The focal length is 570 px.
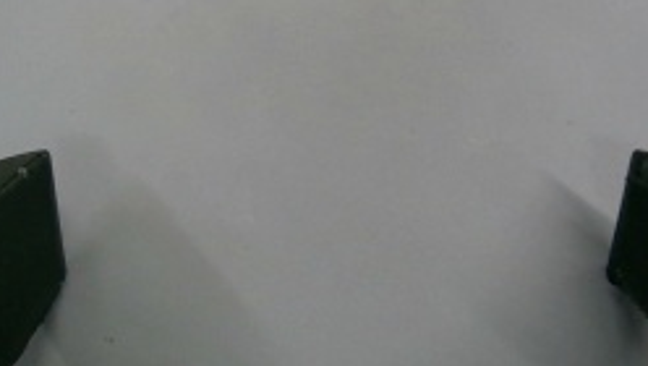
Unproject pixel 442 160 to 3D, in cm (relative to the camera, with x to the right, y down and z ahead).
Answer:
(2.2, -0.4, 10.7)

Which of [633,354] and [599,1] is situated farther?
[599,1]

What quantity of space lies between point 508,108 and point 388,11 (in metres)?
0.032

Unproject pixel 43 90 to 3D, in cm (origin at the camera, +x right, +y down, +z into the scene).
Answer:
(-5.6, -1.8, 10.8)

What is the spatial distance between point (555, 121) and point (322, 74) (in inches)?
1.79

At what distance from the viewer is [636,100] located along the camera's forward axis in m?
0.114

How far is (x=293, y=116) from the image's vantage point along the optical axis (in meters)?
0.109

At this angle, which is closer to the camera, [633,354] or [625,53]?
[633,354]

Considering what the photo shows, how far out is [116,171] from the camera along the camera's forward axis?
0.336ft

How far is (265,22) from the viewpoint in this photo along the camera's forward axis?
116mm

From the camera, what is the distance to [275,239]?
3.93 inches

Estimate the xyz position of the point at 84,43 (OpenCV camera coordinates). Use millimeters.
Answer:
(-49, -29, 112)

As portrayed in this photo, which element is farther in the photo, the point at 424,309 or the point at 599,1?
the point at 599,1

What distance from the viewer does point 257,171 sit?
10.4 cm

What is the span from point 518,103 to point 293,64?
0.146 ft

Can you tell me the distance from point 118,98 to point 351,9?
5.1 cm

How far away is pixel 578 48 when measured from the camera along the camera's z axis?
0.388 feet

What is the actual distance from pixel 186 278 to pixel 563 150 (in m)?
0.073

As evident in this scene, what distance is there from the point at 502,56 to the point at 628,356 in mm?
58

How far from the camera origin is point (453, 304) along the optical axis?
3.84 inches

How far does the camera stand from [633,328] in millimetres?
98
